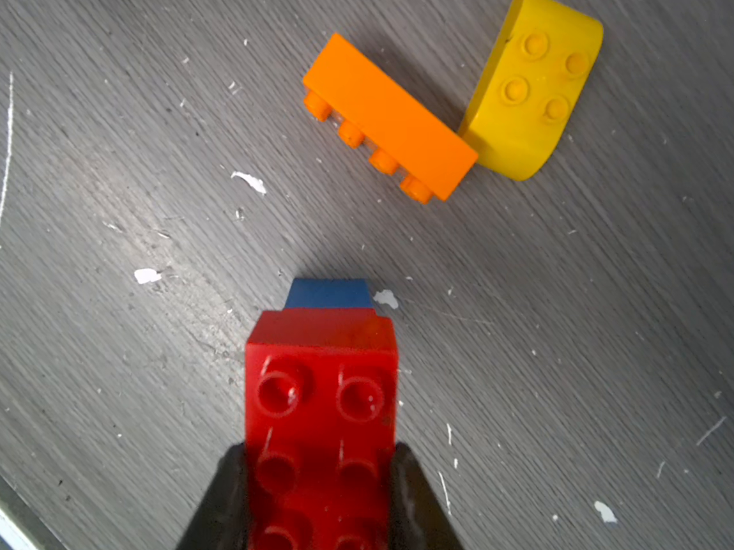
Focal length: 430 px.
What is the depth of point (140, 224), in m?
0.184
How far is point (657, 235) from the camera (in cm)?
17.7
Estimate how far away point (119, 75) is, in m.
0.177
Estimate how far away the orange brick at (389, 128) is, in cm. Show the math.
True size ≈ 6.1 cm
Opposite edges: (313, 63), (456, 185)
Size in pixels = √((456 − 313)² + (185 − 63)²) = 188 px
Depth = focal length × true size ÷ size in pixels = 430 × 6.1 ÷ 188 = 14.0 cm
